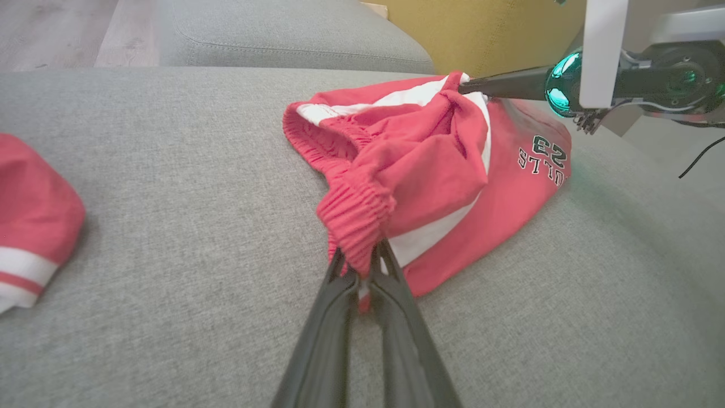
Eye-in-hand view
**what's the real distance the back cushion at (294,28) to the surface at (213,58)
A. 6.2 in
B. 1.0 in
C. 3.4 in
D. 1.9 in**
A. 6.2 in

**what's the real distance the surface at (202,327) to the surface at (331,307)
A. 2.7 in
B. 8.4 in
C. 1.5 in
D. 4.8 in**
A. 2.7 in

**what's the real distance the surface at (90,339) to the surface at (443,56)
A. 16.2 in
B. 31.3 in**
B. 31.3 in

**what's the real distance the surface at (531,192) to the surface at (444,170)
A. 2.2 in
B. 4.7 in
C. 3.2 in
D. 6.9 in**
B. 4.7 in

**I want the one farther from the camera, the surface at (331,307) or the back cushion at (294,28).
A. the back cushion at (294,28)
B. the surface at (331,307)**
A. the back cushion at (294,28)

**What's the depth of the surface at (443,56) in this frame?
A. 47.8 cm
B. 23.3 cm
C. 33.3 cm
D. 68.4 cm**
D. 68.4 cm

